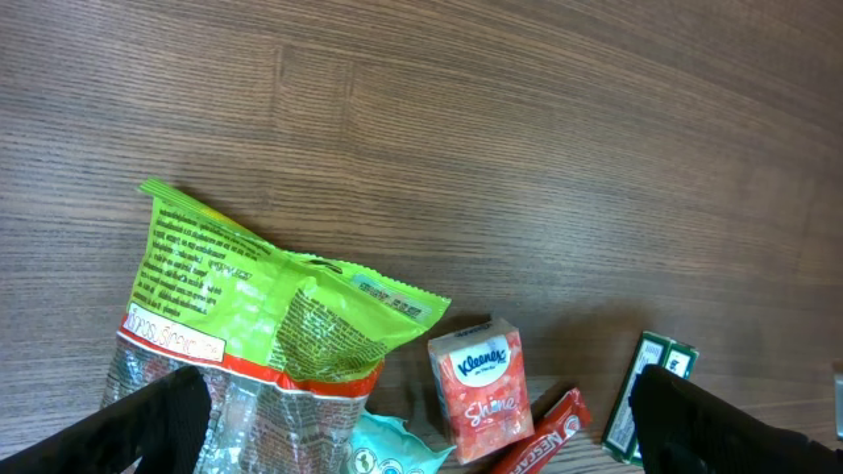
To avoid the red packet at pixel (567, 419), the gripper should sidestep left.
Horizontal direction the green packet at pixel (291, 317) must be moved in the image to align with the gripper: right.
toward the green packet at pixel (291, 317), the camera-relative depth direction for the red packet at pixel (567, 419): closer
To place the red packet at pixel (567, 419) at the teal packet at pixel (387, 449), the robot would have to move it horizontally to the left in the image.
Considering only the image's vertical axis, the way the green packet at pixel (291, 317) lies from the teal packet at pixel (387, 449) is up.
